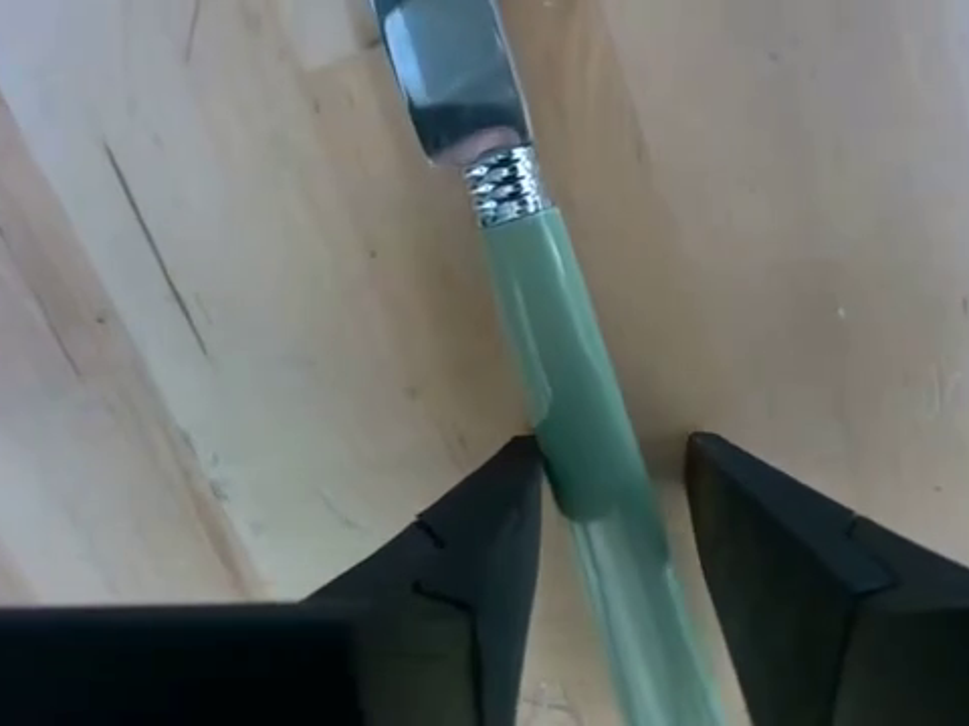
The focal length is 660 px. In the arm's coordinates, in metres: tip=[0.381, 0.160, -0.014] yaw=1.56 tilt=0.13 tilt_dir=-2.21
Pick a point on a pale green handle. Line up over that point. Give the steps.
Pale green handle: pixel (600, 482)
Where the gripper would land: (630, 470)
Offset right in the image ~ -0.005 m
Offset up in the image ~ 0.005 m
Image right, in the arm's axes = (cos(yaw), sin(yaw)) = (cos(1.56), sin(1.56)) = (0.011, 1.000)
Image up, in the arm's axes = (-sin(yaw), cos(yaw)) = (-1.000, 0.011)
Move = offset right * image right + offset up * image up = -0.005 * (0.011, 1.000) + 0.005 * (-1.000, 0.011) = (-0.005, -0.005) m
Goal = tip + move = (0.381, 0.160) + (-0.005, -0.005) = (0.376, 0.155) m
Length of the move = sqrt((-0.005)**2 + (-0.005)**2) = 0.007 m
Lined up to begin with (within 0.02 m)? 0.007 < 0.02, so yes
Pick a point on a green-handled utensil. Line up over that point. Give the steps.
Green-handled utensil: pixel (443, 33)
Where the gripper would land: (630, 470)
Offset right in the image ~ -0.027 m
Offset up in the image ~ 0.065 m
Image right, in the arm's axes = (cos(yaw), sin(yaw)) = (cos(1.56), sin(1.56)) = (0.011, 1.000)
Image up, in the arm's axes = (-sin(yaw), cos(yaw)) = (-1.000, 0.011)
Move = offset right * image right + offset up * image up = -0.027 * (0.011, 1.000) + 0.065 * (-1.000, 0.011) = (-0.065, -0.026) m
Goal = tip + move = (0.381, 0.160) + (-0.065, -0.026) = (0.316, 0.134) m
Length of the move = sqrt((-0.065)**2 + (-0.026)**2) = 0.070 m
Lined up to begin with (within 0.02 m)? 0.070 >= 0.02, so no
